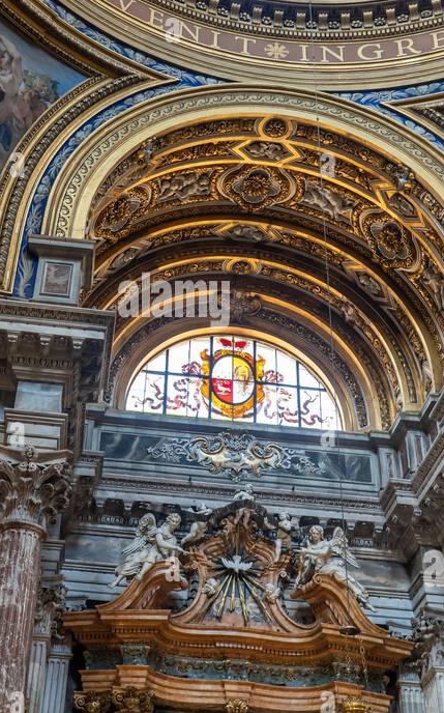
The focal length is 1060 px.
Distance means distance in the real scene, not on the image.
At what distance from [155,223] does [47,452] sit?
720 cm

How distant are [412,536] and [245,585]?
2618 millimetres

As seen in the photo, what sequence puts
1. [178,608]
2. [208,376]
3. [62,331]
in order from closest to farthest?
1. [62,331]
2. [178,608]
3. [208,376]

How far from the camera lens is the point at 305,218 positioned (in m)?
18.7

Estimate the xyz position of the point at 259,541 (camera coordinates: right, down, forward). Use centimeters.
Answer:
(56, 279, 1609)

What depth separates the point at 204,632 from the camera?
14992 millimetres

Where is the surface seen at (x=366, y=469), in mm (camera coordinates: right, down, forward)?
(2372, 1860, 17593)

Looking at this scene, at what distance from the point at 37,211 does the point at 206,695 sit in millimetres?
7106

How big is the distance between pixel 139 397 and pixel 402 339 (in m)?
4.70

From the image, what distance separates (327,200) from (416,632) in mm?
7141

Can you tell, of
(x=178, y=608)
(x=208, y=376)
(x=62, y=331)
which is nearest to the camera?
(x=62, y=331)

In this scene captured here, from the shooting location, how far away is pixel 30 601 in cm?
1140

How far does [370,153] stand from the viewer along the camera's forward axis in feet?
55.0

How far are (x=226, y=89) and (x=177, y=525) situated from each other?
6.85 meters

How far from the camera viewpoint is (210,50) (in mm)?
17257

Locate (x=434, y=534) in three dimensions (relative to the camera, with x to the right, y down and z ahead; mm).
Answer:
(3097, 2596, 15722)

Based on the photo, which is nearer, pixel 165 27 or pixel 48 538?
pixel 48 538

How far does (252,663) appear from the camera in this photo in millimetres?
15104

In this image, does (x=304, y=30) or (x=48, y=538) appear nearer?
(x=48, y=538)

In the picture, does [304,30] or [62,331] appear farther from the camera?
[304,30]

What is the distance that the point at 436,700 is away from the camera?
14.9 meters

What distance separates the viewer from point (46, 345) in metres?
12.8

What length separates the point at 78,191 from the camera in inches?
590
